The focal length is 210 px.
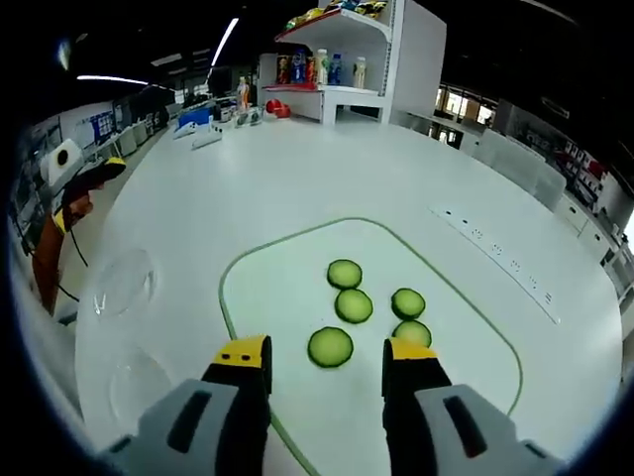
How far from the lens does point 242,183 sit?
13.16 inches

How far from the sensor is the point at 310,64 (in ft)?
2.425

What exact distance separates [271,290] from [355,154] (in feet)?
1.339

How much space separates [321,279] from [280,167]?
0.283 meters

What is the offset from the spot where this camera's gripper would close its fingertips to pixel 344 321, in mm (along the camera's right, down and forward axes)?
(0, 12, 33)

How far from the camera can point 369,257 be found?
0.216 m

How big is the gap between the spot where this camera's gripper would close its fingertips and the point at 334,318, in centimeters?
3.6

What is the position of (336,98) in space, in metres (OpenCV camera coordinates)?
(0.025, -0.560, 0.699)

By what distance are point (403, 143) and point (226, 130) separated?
68.4cm

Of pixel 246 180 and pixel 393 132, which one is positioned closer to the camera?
pixel 246 180

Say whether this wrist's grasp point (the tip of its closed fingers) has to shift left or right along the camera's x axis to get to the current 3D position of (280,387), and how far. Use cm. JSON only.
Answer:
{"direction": "left", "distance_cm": 4.6}

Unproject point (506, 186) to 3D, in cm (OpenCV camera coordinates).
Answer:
(59.2, -17.4, 49.7)

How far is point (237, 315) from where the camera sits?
155mm

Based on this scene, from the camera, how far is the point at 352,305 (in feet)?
0.547

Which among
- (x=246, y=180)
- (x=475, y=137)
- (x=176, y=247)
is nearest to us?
(x=176, y=247)

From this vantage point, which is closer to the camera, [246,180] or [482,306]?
[482,306]

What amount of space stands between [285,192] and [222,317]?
0.214m

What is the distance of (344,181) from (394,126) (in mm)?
778

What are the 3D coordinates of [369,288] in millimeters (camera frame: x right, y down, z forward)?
(36, 45, 186)

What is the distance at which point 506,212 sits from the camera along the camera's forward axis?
0.350 meters

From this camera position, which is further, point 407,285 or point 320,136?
point 320,136

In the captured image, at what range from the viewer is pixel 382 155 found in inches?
19.39

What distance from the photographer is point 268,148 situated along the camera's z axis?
1.593 feet

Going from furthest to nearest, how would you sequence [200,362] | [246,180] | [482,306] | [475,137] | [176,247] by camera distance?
[475,137] → [246,180] → [176,247] → [482,306] → [200,362]

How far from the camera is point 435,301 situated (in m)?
0.178

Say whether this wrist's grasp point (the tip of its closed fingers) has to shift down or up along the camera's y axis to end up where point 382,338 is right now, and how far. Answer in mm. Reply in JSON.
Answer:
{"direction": "down", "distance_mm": 24}

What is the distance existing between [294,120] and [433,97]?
273.7cm
